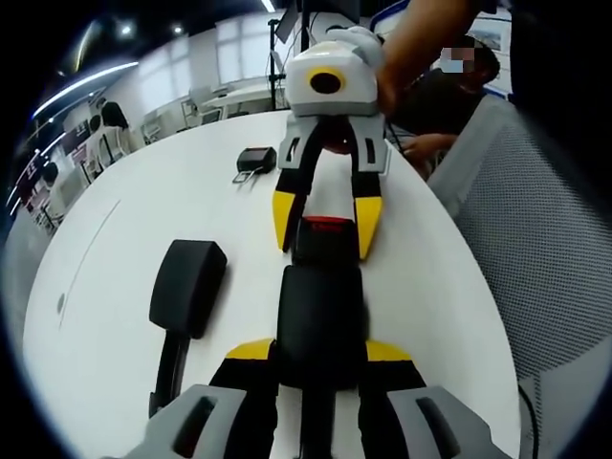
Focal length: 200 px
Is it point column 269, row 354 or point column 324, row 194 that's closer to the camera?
point column 269, row 354

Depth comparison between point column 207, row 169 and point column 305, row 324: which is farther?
point column 207, row 169

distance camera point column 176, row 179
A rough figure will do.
269 mm

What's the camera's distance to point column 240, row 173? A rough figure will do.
254 mm

